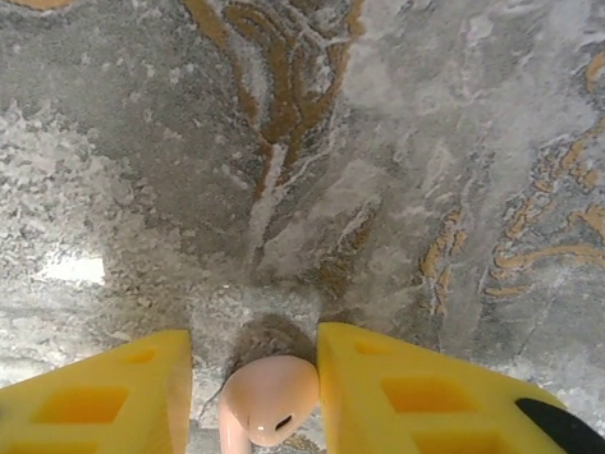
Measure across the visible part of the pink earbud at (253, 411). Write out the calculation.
Physical size ≈ 1.8 cm
Edges: (219, 411), (312, 411)
Size in the image = 312 - 219 = 93 px
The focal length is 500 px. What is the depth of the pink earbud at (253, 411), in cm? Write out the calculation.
Distance from the camera = focal length * physical size / size in the image = 500 * 1.8 / 93 = 9.7 cm
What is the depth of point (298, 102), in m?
0.077
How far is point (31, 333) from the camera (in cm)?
9.5
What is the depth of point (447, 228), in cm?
8.4
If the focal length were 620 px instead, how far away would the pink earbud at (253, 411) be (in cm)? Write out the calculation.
Distance from the camera = focal length * physical size / size in the image = 620 * 1.8 / 93 = 12.0 cm
